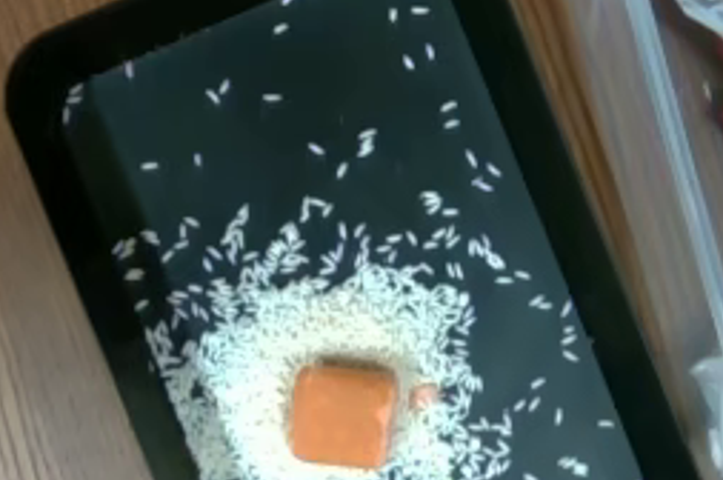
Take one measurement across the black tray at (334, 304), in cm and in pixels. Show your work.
True size: about 20.0 cm
Edge pixels: (121, 390), (585, 203)
Apparent size = sqrt((585 - 121)^2 + (390 - 203)^2) = 500 px
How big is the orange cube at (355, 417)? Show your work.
True size: about 3.8 cm
Edge pixels: (294, 411), (393, 421)
Apparent size = sqrt((393 - 294)^2 + (421 - 411)^2) = 100 px
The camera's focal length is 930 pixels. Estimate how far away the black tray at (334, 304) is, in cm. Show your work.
Depth = focal length * true size / apparent size = 930 * 20.0 / 500 = 37.2 cm
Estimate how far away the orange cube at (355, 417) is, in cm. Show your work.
Depth = focal length * true size / apparent size = 930 * 3.8 / 100 = 35.3 cm
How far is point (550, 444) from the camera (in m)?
0.375
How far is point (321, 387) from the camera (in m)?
0.357
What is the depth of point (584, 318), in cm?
37.1
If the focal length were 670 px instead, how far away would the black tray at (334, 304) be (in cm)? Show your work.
Depth = focal length * true size / apparent size = 670 * 20.0 / 500 = 26.8 cm
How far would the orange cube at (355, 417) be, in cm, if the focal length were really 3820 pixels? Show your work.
Depth = focal length * true size / apparent size = 3820 * 3.8 / 100 = 145.2 cm
